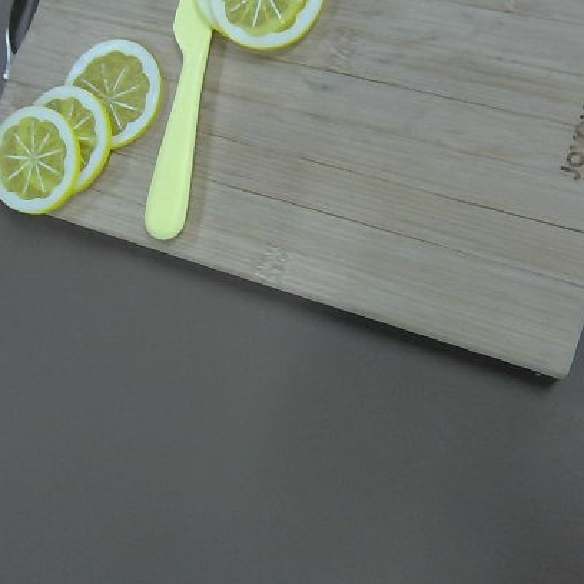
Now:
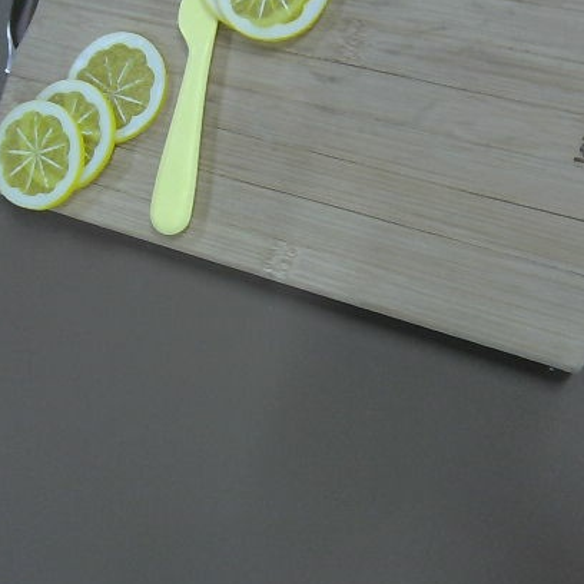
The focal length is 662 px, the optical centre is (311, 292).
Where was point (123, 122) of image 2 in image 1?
[119, 128]
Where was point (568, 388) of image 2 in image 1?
[556, 393]
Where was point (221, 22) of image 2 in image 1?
[215, 30]
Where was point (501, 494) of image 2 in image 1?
[488, 497]
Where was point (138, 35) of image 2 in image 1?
[133, 42]
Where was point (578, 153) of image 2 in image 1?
[565, 163]
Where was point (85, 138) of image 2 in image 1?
[81, 143]
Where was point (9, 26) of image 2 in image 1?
[8, 33]
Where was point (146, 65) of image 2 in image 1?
[142, 72]
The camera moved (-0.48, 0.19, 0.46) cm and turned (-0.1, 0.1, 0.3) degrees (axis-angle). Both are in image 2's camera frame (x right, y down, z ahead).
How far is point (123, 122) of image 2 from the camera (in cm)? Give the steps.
Same point in image 1: (119, 128)
Lens distortion: small
With the camera's turn undone = (119, 128) rotated by (0.1, -0.1, -0.3) degrees = (117, 128)
Parallax in x = 117 − 123 = -6 px, too small to triangulate
Estimated depth ≈ 33.9 cm
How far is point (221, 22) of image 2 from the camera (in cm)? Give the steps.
Same point in image 1: (215, 30)
Lens distortion: small
With the camera's turn undone = (215, 30) rotated by (0.1, -0.1, -0.3) degrees = (212, 29)
Parallax in x = 212 − 221 = -9 px, too small to triangulate
Estimated depth ≈ 33.2 cm
